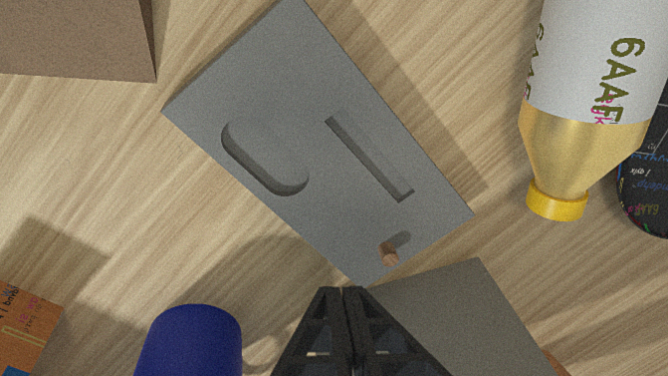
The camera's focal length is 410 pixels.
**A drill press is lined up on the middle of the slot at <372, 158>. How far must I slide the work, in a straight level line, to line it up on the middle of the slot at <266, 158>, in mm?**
60mm

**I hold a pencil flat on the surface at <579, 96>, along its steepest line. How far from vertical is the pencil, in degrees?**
45 deg

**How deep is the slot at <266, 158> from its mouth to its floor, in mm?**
5mm

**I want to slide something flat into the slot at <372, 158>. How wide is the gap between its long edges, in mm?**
12mm

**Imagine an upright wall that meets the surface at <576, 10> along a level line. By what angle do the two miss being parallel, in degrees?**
24 deg

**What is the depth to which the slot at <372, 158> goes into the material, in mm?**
4mm

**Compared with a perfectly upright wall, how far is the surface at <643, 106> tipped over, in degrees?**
78 deg

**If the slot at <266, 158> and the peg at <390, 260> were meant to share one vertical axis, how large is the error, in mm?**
102mm

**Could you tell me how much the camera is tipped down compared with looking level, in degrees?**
56 deg

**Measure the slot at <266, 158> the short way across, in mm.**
27mm

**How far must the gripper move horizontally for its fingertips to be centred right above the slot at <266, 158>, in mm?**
35mm

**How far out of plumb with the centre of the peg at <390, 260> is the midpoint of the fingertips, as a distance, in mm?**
114mm

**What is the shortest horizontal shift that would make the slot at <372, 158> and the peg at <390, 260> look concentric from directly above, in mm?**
69mm

